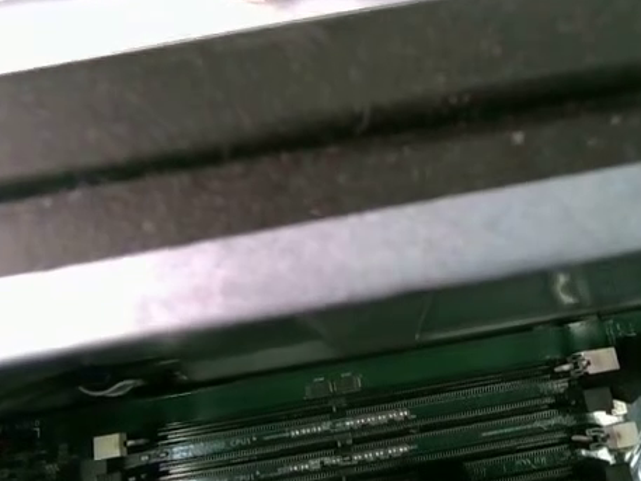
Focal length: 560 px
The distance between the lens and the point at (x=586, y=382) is 15.3 cm.
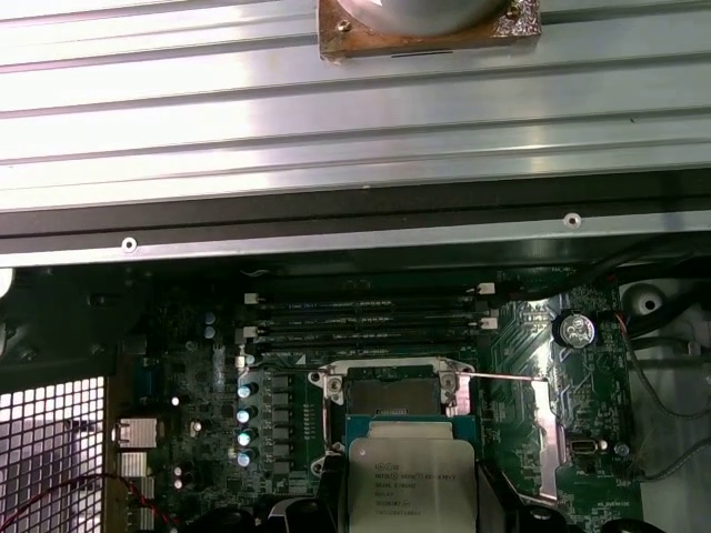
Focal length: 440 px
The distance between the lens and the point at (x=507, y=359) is 26.9 cm.
